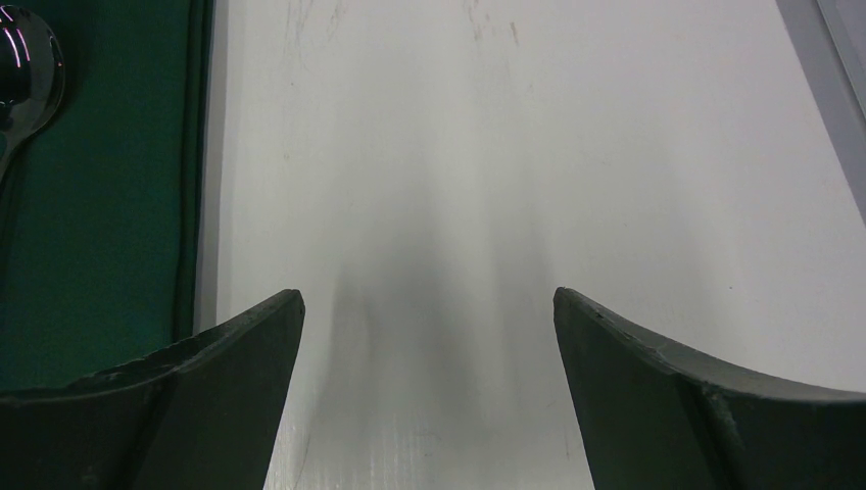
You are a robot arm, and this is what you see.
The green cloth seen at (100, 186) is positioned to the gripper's left.
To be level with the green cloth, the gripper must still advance 52 mm.
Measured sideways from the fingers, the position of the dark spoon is 163 mm to the left.
